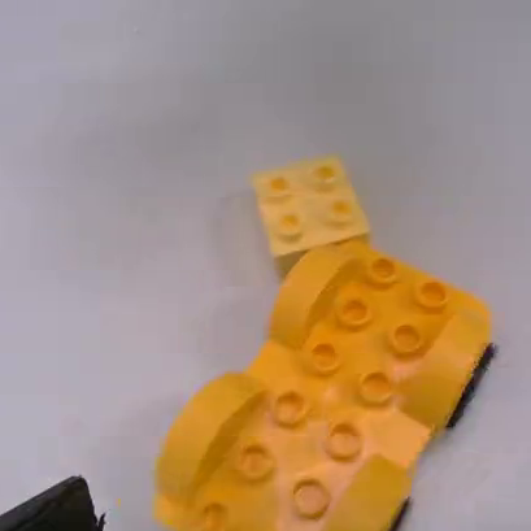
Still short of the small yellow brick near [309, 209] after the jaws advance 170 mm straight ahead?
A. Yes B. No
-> B. No
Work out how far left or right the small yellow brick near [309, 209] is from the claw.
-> Left: 10 mm
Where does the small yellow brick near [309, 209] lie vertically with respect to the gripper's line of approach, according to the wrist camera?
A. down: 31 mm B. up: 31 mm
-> B. up: 31 mm
